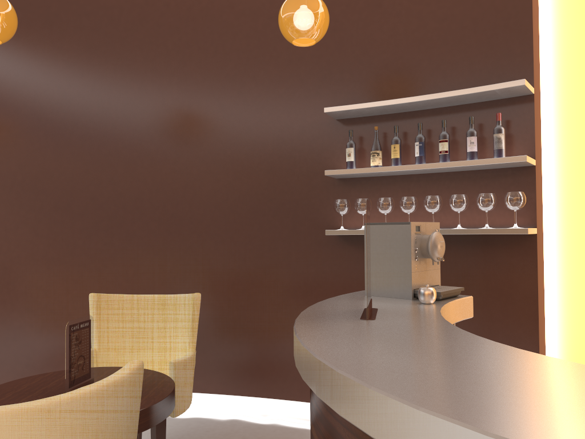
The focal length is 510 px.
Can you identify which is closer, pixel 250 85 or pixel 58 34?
pixel 250 85

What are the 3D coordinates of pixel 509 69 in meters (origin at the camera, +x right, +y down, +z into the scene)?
(1.39, -0.96, 3.23)

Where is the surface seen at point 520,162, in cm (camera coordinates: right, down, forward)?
(133, -34, 297)

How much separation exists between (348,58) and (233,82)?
0.95 meters

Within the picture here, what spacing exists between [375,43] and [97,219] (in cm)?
265

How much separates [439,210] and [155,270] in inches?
91.4

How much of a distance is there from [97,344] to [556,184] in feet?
11.2

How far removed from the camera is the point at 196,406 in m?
4.09

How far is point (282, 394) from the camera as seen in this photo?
3.92 m

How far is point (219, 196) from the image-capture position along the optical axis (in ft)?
13.5

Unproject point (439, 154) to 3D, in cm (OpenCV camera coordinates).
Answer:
(97, -43, 334)

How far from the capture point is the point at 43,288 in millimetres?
4292

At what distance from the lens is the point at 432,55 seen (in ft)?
11.5

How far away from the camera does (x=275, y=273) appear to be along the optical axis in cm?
396

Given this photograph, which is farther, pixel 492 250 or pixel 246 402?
pixel 246 402

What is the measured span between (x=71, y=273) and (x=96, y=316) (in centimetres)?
122

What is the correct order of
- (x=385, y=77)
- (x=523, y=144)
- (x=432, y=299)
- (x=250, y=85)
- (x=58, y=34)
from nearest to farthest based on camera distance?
(x=432, y=299), (x=523, y=144), (x=385, y=77), (x=250, y=85), (x=58, y=34)

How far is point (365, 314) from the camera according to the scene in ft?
6.00

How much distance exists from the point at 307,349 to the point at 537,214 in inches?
93.6

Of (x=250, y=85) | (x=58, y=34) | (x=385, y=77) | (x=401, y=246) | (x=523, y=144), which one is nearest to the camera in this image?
(x=401, y=246)

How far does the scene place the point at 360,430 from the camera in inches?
44.0

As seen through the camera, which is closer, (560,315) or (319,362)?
(319,362)

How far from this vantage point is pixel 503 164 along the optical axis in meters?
3.06
